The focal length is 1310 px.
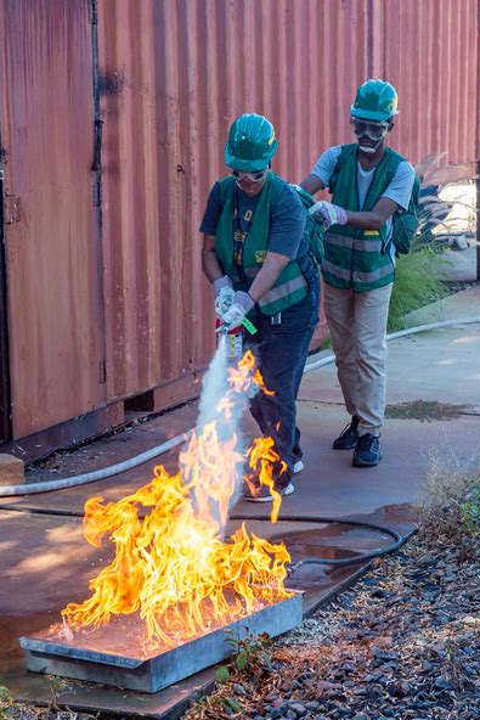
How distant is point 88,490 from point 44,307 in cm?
107

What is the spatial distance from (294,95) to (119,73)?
2681 millimetres

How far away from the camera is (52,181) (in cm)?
718

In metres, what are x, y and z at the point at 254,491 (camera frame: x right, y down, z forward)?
(0.07, 0.66, 6.60)

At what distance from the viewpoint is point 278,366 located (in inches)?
252

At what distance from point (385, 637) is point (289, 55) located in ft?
20.7

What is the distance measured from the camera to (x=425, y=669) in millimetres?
4468

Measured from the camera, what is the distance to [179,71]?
8.55 m

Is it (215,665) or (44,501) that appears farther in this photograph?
(44,501)

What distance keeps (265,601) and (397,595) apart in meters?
0.82

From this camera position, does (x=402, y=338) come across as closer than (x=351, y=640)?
No

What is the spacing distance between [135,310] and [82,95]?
1.39 meters

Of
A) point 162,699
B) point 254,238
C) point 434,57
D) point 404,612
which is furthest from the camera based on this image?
point 434,57

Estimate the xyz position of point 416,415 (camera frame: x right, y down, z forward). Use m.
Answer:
(1.14, 0.36, 8.51)

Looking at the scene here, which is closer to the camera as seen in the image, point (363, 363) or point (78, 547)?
point (78, 547)

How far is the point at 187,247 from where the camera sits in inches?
343

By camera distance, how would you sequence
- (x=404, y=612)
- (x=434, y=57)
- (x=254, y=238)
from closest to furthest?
(x=404, y=612) → (x=254, y=238) → (x=434, y=57)

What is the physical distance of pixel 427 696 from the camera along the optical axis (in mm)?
4268

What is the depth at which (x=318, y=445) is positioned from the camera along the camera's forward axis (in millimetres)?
7782

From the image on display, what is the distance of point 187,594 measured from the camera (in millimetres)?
4663

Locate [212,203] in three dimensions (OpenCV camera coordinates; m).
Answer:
(-0.13, -0.75, 6.34)

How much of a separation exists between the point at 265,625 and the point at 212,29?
535cm

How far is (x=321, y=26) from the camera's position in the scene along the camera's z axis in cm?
1067
